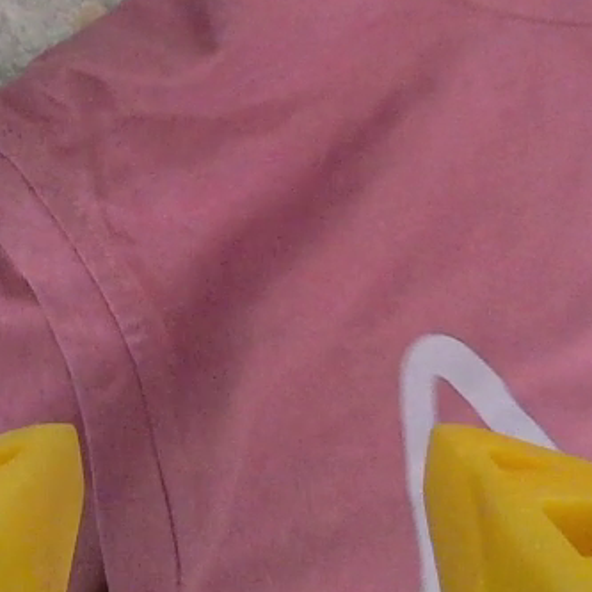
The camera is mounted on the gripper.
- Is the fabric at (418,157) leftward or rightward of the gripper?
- Right
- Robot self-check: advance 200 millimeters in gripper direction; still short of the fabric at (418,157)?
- No
